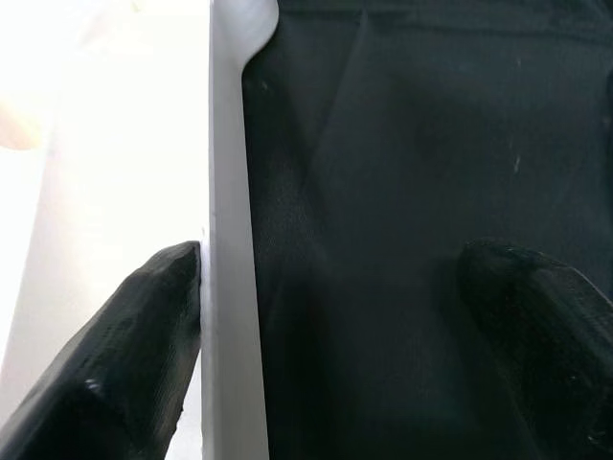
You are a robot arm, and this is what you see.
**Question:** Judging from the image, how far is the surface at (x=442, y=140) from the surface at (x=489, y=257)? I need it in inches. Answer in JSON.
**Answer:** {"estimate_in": 2.3}

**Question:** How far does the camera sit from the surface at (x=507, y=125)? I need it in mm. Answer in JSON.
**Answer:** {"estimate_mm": 131}

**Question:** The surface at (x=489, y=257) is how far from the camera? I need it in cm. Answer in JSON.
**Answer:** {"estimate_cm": 8.6}

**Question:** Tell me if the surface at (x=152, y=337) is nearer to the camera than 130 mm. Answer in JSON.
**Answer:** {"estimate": true}

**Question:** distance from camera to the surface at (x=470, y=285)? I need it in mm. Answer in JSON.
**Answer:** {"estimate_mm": 93}

